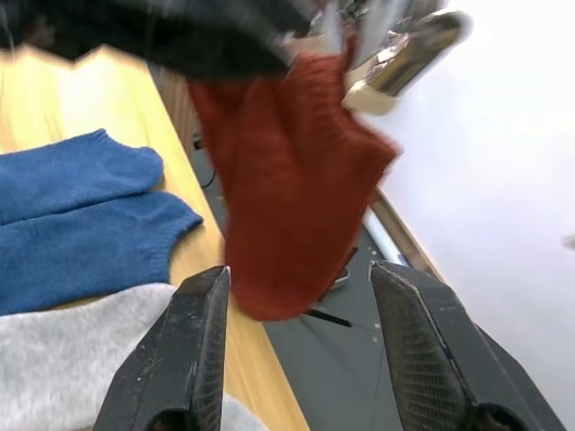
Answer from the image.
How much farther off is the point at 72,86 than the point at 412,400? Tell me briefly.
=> Roughly 39.6 cm farther from the camera.
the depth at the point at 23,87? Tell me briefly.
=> 45.1 cm.
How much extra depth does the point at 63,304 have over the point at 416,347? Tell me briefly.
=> 20.9 cm behind.
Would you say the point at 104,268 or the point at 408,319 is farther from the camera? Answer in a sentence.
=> The point at 104,268 sits farther back.
